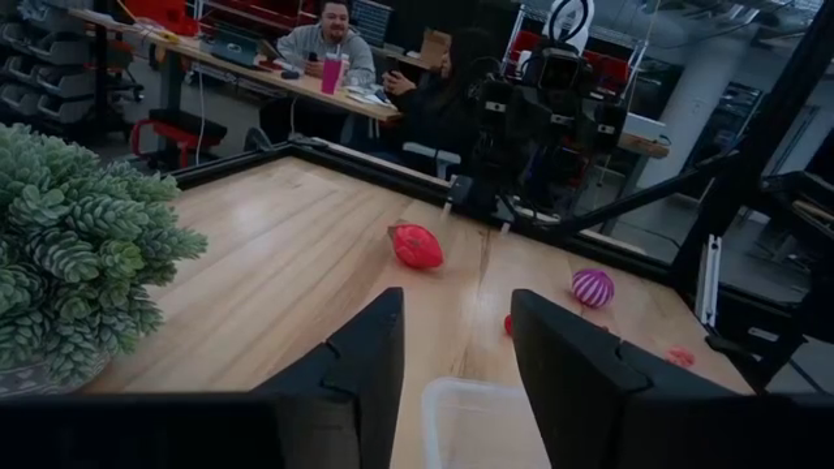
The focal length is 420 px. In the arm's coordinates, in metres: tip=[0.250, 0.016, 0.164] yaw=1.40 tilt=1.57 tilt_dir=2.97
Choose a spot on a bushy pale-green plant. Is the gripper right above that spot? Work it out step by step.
Bushy pale-green plant: at (94, 241)
Where the gripper would land: below the picture
Gap right in the picture ≈ -0.159 m
Gap up in the picture ≈ 0.099 m
Picture right, in the arm's axes = (cos(yaw), sin(yaw)) = (cos(1.40), sin(1.40)) = (0.170, 0.985)
Picture up, in the arm's axes = (-sin(yaw), cos(yaw)) = (-0.985, 0.170)
Move = gap right × picture right + gap up × picture up = -0.159 × (0.170, 0.985) + 0.099 × (-0.985, 0.170) = (-0.125, -0.140) m
Target = tip + move = (0.250, 0.016) + (-0.125, -0.140) = (0.125, -0.124) m
Length of the move = √((-0.125)² + (-0.140)²) = 0.188 m
Lined up (within 0.02 m)? 0.188 ≥ 0.02, so no
